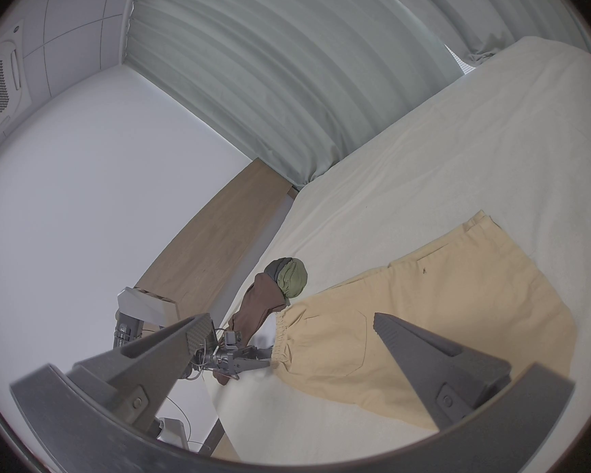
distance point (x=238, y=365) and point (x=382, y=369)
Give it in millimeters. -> 266 millimeters
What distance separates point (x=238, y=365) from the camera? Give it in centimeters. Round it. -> 30 centimeters
